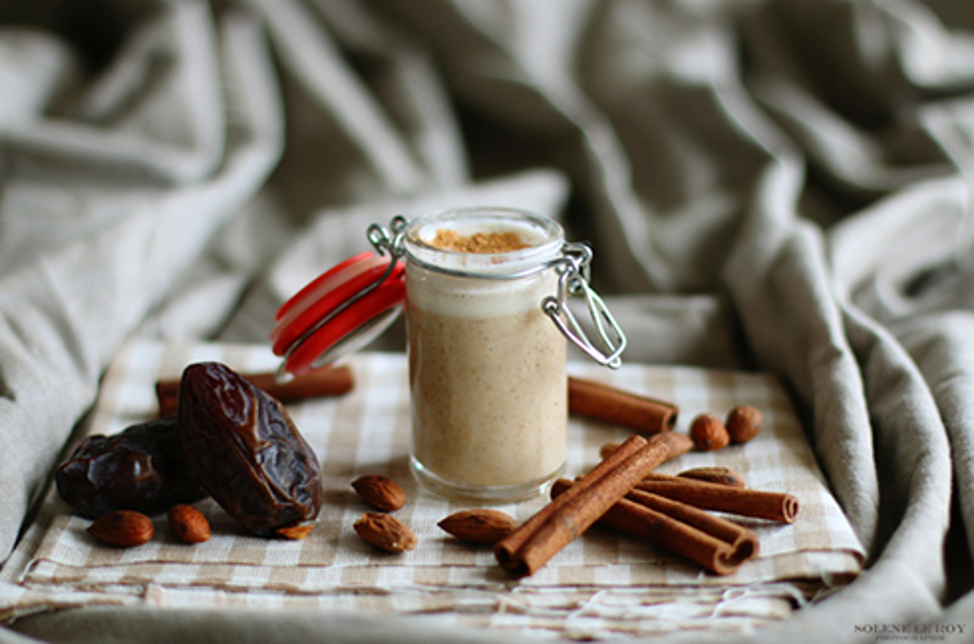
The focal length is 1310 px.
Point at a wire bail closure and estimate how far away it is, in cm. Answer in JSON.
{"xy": [551, 305], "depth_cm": 35.8}
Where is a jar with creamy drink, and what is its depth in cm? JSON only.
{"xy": [487, 346], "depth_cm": 35.7}
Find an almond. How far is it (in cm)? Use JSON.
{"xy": [480, 525], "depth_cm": 34.9}
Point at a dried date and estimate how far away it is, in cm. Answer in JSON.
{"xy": [249, 452], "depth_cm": 34.4}
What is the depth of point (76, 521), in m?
0.358
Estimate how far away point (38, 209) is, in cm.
50.6
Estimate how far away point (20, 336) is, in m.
0.417
